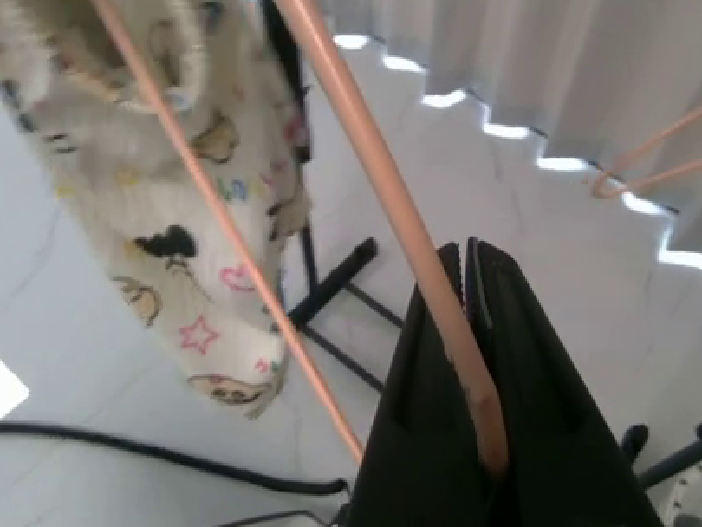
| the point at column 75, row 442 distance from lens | 1160 millimeters |
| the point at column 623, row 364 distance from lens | 1172 millimeters |
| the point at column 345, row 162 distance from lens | 1489 millimeters |
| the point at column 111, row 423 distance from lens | 1175 millimeters |
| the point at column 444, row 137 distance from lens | 1489 millimeters |
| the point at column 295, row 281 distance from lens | 1324 millimeters |
